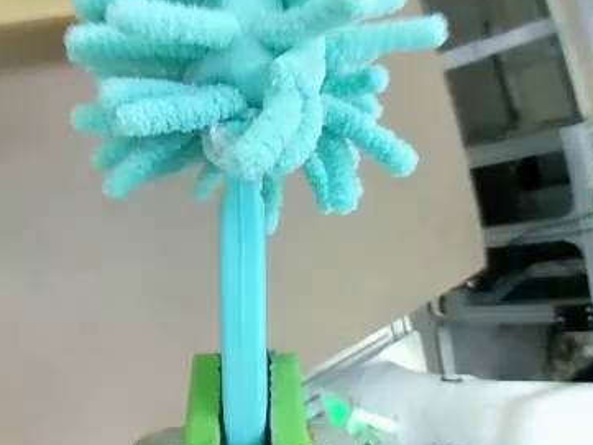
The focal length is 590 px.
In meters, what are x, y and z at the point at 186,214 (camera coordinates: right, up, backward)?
(-0.115, 0.009, -0.614)

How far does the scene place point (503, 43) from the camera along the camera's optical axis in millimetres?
1833

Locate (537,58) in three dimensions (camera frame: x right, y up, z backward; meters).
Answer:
(1.372, 0.918, -3.087)

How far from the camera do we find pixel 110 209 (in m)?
0.559

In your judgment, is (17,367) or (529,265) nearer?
(17,367)

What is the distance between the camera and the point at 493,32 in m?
2.831

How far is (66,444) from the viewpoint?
1.651 feet

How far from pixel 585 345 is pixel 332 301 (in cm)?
270.8

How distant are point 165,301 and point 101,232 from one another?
0.320ft

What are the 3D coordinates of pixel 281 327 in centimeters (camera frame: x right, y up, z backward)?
(-1.6, -12.1, -67.9)

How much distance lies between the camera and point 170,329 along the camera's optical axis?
1.928ft

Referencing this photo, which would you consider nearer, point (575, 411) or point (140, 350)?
point (140, 350)

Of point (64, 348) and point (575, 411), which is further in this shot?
point (575, 411)

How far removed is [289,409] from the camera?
0.397 ft

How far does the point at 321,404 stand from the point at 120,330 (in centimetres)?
44.5

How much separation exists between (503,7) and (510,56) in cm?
28.3

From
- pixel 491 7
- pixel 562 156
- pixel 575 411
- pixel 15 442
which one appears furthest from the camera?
pixel 491 7

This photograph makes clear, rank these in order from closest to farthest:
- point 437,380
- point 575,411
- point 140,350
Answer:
point 140,350
point 575,411
point 437,380

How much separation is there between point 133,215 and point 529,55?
3.004 m

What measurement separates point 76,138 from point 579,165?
1.636m

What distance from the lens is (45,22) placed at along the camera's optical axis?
36.7cm

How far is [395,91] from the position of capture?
2.775ft

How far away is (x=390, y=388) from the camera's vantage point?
895 millimetres
